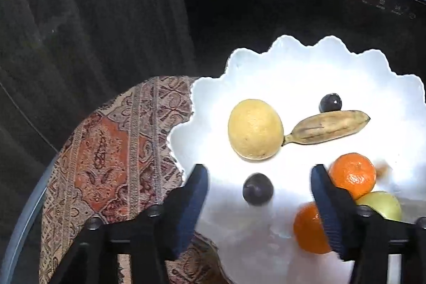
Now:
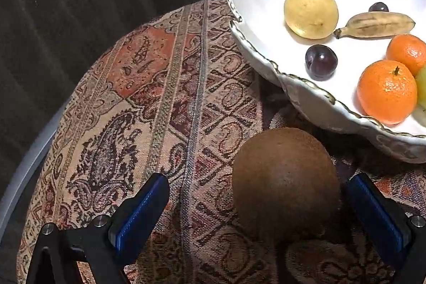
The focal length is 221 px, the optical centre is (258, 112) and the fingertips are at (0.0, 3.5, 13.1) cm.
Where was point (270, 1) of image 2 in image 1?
[214, 112]
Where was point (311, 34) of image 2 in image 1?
[253, 158]
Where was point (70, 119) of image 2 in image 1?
[52, 222]
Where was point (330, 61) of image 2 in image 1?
[267, 193]
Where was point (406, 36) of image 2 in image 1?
[350, 158]
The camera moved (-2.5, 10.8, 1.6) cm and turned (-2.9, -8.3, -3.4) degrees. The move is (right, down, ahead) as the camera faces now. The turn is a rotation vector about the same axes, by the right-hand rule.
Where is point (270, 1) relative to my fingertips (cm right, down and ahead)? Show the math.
In image 1: (214, 112)
Lens distortion: too large to triangulate
Depth ≈ 20.6 cm
Right of the camera ≈ 1.2 cm
Down from the camera ≈ -11.4 cm
Offset = (right, down, depth) - fingertips = (1.2, -11.4, 20.6) - (0.0, 3.5, 13.1) = (1.2, -14.9, 7.5) cm
Is that point where the fingertips would close? no
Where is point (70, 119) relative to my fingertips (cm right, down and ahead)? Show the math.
In image 1: (52, 222)
Lens distortion: too large to triangulate
Depth ≈ 18.6 cm
Right of the camera ≈ -21.9 cm
Down from the camera ≈ 0.8 cm
Offset = (right, down, depth) - fingertips = (-21.9, 0.8, 18.6) - (0.0, 3.5, 13.1) = (-21.9, -2.7, 5.5) cm
Is that point where the fingertips would close? no
